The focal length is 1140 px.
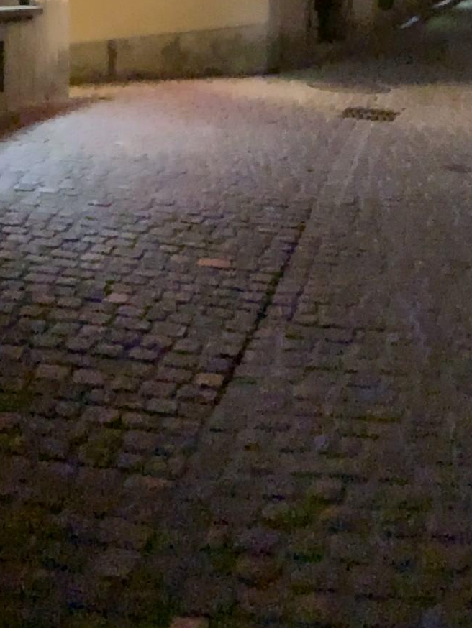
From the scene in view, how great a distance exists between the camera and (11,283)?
3926mm

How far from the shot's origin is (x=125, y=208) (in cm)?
490

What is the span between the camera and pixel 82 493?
2677 millimetres

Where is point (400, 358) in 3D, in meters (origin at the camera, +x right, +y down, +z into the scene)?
(0.50, 0.14, 3.48)

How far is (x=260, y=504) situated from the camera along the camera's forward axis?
265cm

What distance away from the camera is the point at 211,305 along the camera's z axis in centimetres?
386

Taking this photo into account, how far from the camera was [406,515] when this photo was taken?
2598 millimetres

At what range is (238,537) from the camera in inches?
99.5

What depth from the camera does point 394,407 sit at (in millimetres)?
3149

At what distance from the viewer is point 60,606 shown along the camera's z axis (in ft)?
7.50
